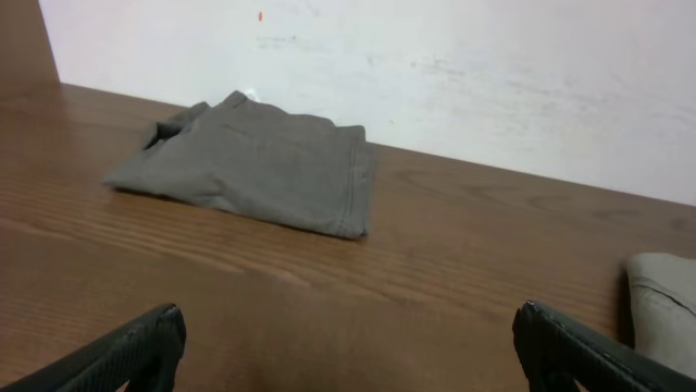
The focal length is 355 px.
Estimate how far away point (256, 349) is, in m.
0.260
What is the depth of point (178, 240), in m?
0.341
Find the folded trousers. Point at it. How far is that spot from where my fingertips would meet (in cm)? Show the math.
Where the fingertips would meet: pixel (347, 321), depth ≈ 9.5 cm
Folded trousers: pixel (256, 163), depth ≈ 42.5 cm
Forward = object depth - fingertip depth = 42.5 - 9.5 = 33.0 cm
Right of the fingertips ≈ -11.3 cm
Down from the fingertips ≈ -7.3 cm
Straight-line distance = √(forward² + right² + down²) = √(33.0² + (-11.3)² + (-7.3)²) = 35.6 cm
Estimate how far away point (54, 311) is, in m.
0.257
